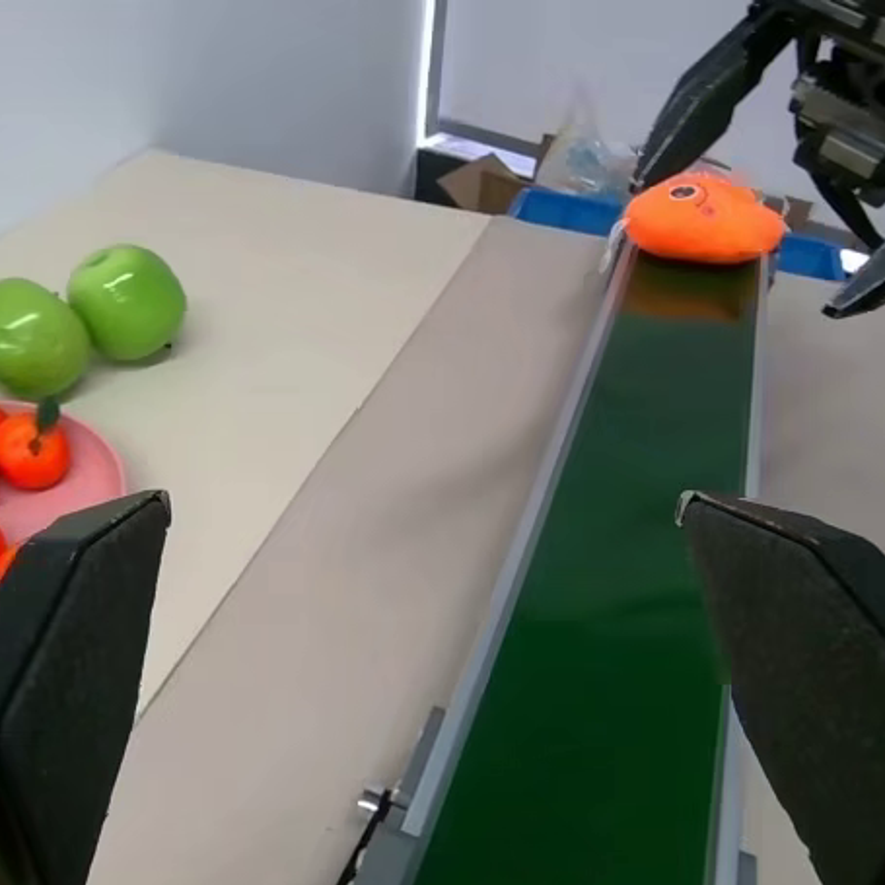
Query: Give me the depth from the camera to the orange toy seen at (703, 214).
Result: 504 millimetres
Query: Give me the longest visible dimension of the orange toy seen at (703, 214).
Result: 110 millimetres
